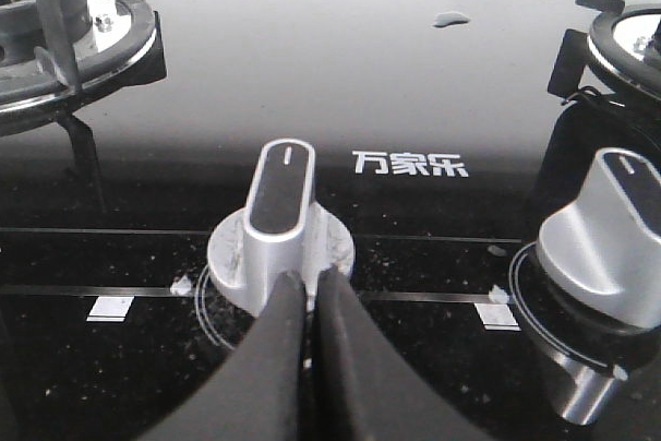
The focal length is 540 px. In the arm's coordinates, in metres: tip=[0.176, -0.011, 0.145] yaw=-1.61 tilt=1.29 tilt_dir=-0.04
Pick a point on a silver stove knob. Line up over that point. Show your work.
Silver stove knob: at (280, 224)
Spot straight below the gripper: (305, 414)
Gap right in the image ≈ -0.008 m
Gap up in the image ≈ 0.020 m
Image right, in the arm's axes = (cos(yaw), sin(yaw)) = (cos(-1.61), sin(-1.61)) = (-0.039, -0.999)
Image up, in the arm's axes = (-sin(yaw), cos(yaw)) = (0.999, -0.039)
Move = gap right × image right + gap up × image up = -0.008 × (-0.039, -0.999) + 0.020 × (0.999, -0.039) = (0.020, 0.007) m
New position = tip + move = (0.176, -0.011) + (0.020, 0.007) = (0.196, -0.004) m
Distance to move = √(0.020² + 0.007²) = 0.021 m
Lined up before moving (within 0.02 m)? 0.021 ≥ 0.02, so no
